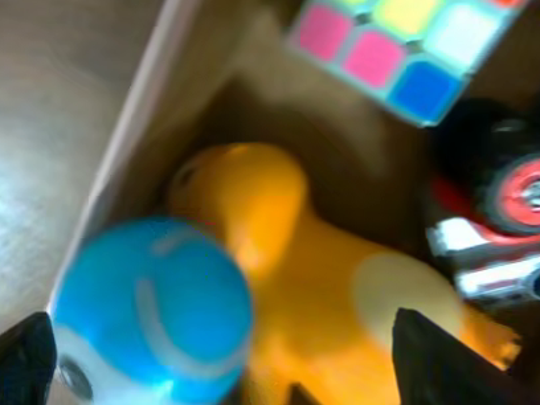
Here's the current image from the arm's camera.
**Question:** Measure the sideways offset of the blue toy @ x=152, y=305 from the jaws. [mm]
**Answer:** 16 mm left or so.

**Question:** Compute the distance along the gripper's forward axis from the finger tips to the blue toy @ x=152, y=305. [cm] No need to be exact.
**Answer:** 2 cm more.

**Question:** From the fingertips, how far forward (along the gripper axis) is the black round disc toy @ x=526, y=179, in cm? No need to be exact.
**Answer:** 5 cm ahead.

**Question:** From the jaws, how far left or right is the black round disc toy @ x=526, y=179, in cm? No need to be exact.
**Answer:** 9 cm right, more or less.

